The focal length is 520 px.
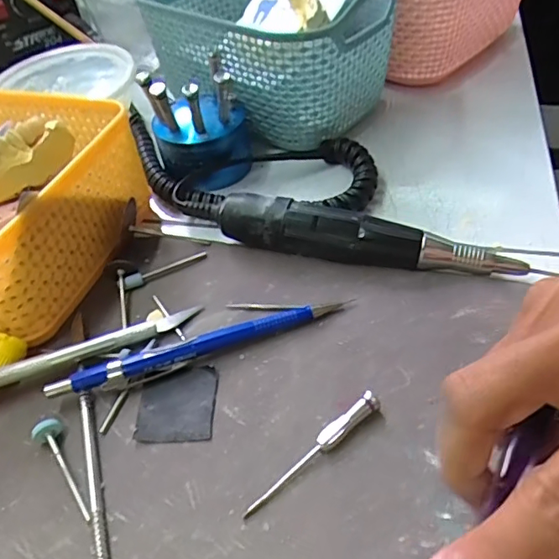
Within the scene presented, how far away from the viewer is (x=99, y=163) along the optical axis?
10.71 inches

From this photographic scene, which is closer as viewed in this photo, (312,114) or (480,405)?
(480,405)

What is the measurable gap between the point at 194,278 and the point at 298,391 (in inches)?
3.54

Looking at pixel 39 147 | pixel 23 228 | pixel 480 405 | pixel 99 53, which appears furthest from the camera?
pixel 99 53

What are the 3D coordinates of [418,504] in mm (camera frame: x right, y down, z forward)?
(50, 82, 191)

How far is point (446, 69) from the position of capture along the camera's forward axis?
39.0 cm

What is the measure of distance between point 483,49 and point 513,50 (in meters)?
0.036

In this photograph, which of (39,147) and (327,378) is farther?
(39,147)

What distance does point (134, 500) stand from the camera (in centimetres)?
20.1

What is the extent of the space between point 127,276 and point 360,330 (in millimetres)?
124

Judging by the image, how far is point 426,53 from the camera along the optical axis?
37.9cm

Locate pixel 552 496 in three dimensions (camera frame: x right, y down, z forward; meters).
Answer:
(0.073, 0.058, 0.140)

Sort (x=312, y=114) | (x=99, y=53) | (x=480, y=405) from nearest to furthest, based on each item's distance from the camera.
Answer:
1. (x=480, y=405)
2. (x=312, y=114)
3. (x=99, y=53)

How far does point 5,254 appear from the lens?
224mm

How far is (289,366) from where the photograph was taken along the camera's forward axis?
0.236 meters

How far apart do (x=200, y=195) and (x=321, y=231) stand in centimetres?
8.8

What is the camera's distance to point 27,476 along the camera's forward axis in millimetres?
211

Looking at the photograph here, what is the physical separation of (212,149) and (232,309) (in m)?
0.112

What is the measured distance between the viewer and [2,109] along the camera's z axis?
0.326 meters

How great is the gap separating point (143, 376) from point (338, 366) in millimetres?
87

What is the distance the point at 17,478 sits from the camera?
21.1 cm

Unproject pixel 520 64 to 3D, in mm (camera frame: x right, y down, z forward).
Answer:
(207, -185, 450)
